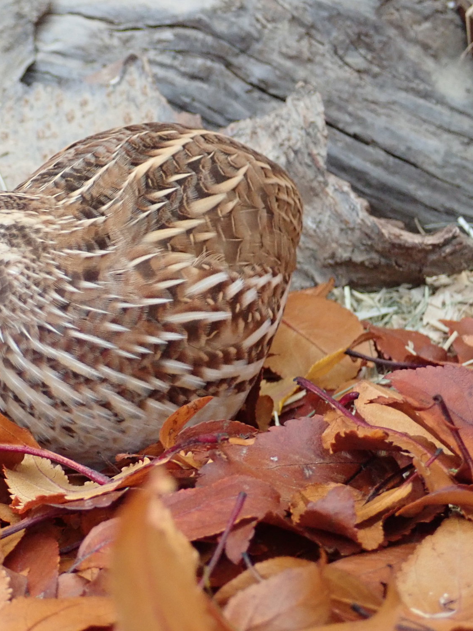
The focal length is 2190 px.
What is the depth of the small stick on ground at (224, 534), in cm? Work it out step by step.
Edges: (244, 491), (201, 587)
Real span ≈ 2.7 cm
Span in the image = sqrt((244 - 201)^2 + (587 - 491)^2) = 105 px
Distance = focal length * real span / span in the image = 2190 * 2.7 / 105 = 56.3 cm
